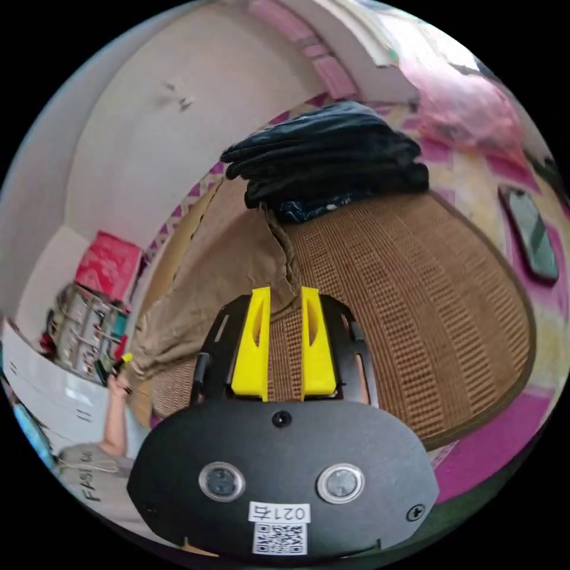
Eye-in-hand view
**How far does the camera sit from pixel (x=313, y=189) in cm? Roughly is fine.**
~38 cm.

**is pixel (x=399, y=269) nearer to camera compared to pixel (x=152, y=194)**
Yes.

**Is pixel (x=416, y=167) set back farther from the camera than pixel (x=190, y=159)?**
No.

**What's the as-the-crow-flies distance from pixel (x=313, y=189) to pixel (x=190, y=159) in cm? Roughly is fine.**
~233 cm.

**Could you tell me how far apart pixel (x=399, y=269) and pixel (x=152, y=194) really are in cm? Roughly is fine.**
~311 cm.

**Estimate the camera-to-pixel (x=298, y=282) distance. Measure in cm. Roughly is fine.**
~35 cm.

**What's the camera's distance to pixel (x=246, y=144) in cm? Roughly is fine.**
~35 cm.

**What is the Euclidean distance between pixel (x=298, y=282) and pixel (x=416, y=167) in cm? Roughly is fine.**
~39 cm.

